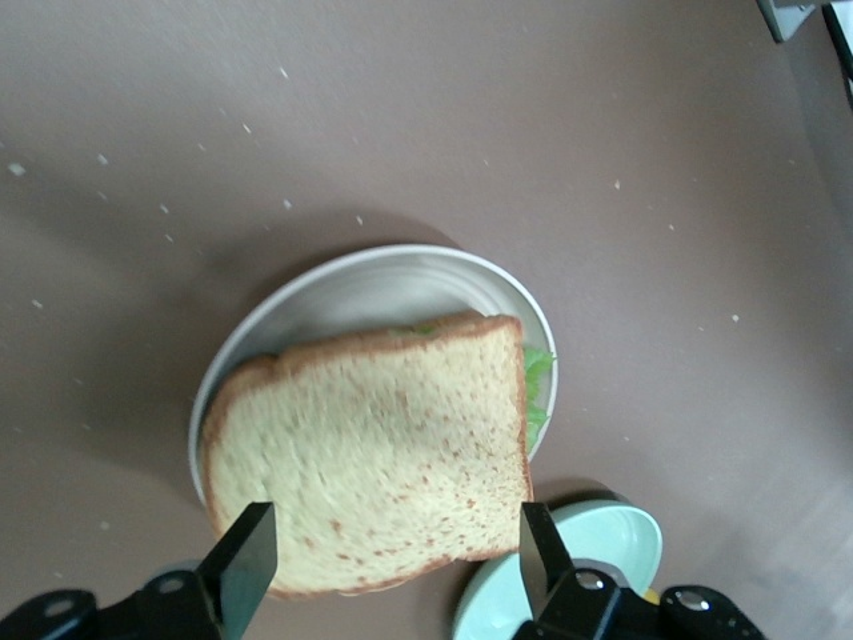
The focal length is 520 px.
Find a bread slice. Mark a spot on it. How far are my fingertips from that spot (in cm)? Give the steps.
Where the fingertips would meet: pixel (398, 521), depth ≈ 16.4 cm
Bread slice: pixel (380, 439), depth ≈ 23.8 cm
Ahead = object depth - fingertip depth = 23.8 - 16.4 = 7.4 cm
Right of the fingertips ≈ -1.3 cm
Down from the fingertips ≈ -1.0 cm
Distance = sqrt(ahead^2 + right^2 + down^2) = sqrt(7.4^2 + (-1.3)^2 + (-1.0)^2) = 7.6 cm
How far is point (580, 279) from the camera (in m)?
0.319
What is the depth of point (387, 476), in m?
0.243
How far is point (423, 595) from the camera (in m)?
0.387
